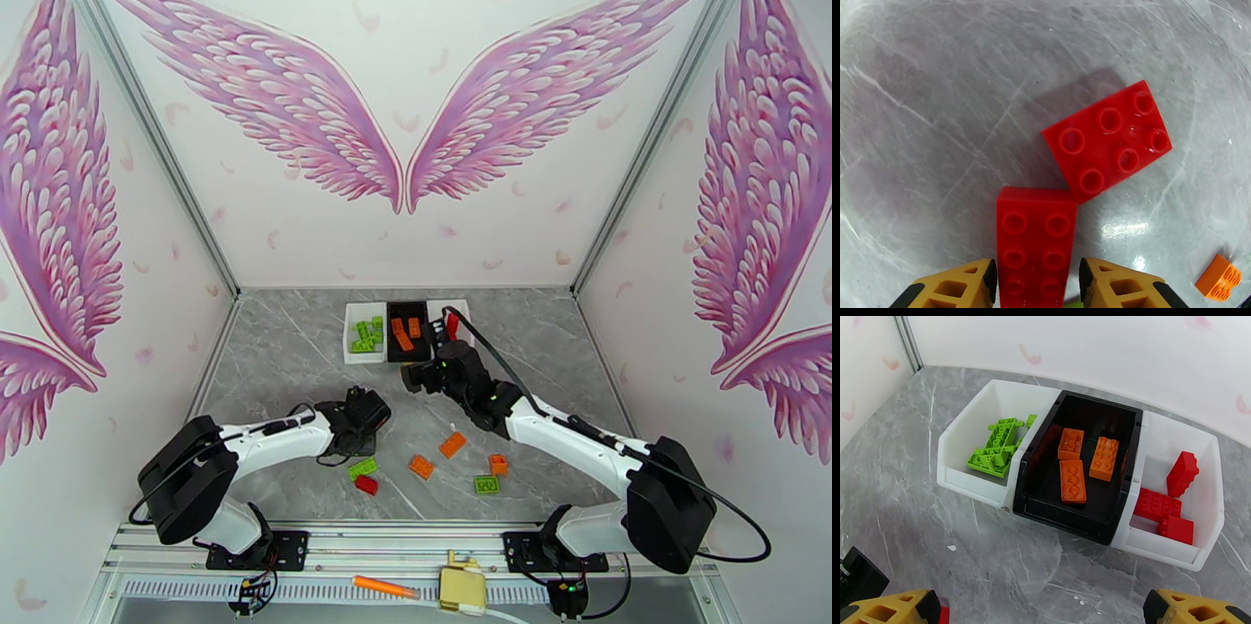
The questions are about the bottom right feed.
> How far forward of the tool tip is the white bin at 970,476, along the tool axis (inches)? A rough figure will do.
Roughly 9 in.
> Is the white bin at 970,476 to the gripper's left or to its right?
Left, judging by the image.
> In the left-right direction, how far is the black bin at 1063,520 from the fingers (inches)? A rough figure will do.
Approximately 1 in right.
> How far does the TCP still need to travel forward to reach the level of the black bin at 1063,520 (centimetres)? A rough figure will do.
Approximately 17 cm.
